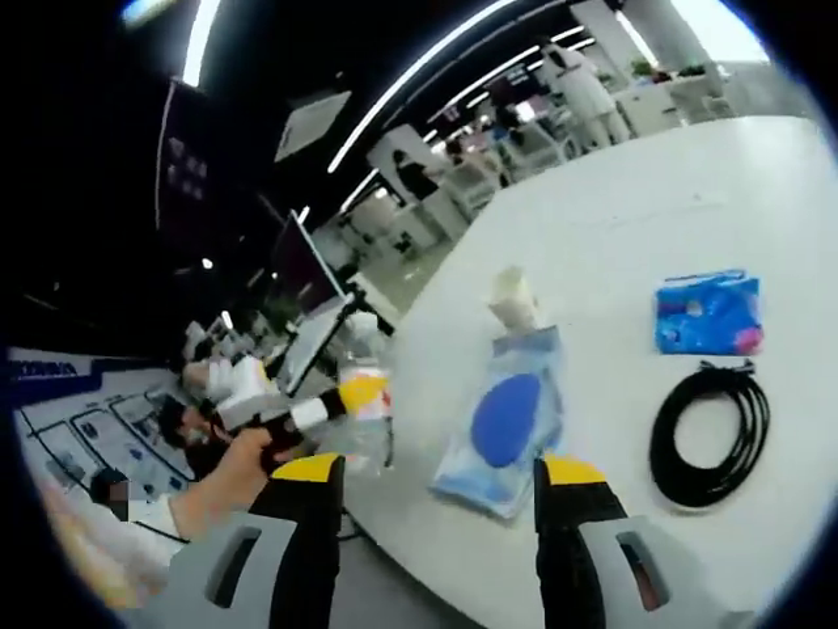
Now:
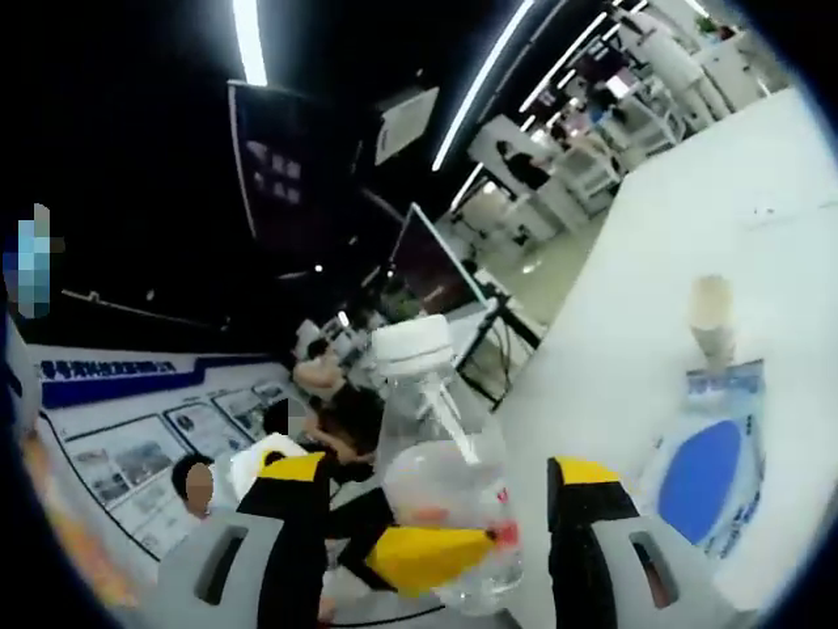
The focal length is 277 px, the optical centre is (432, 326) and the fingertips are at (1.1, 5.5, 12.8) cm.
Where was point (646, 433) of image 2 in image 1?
[466, 388]
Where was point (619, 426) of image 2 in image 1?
[445, 386]
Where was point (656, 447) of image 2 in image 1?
[471, 398]
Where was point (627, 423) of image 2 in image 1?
[451, 384]
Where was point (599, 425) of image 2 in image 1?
[429, 387]
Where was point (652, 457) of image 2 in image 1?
[468, 406]
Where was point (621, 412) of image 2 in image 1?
[446, 376]
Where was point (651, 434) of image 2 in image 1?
[469, 389]
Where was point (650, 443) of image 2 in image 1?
[468, 396]
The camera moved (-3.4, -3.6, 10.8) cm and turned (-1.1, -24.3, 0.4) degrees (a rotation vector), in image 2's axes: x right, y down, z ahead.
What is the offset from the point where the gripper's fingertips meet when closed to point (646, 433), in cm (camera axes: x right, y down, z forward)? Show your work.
In image 1: (466, 388)
Lens distortion: too large to triangulate
Depth: about 21.5 cm
Right of the camera: about 22.8 cm
Down from the camera: about 11.5 cm
From the fingertips = (right, down, depth) - fingertips = (22.8, 11.5, 21.5) - (1.1, 5.5, 12.8) = (21.7, 6.0, 8.7) cm
Between the fingers? no
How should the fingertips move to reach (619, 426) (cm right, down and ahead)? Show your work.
In image 1: (445, 386)
Lens distortion: too large to triangulate
Depth: about 25.5 cm
Right of the camera: about 21.9 cm
Down from the camera: about 11.8 cm
From the fingertips = (right, down, depth) - fingertips = (21.9, 11.8, 25.5) - (1.1, 5.5, 12.8) = (20.8, 6.3, 12.7) cm
Between the fingers? no
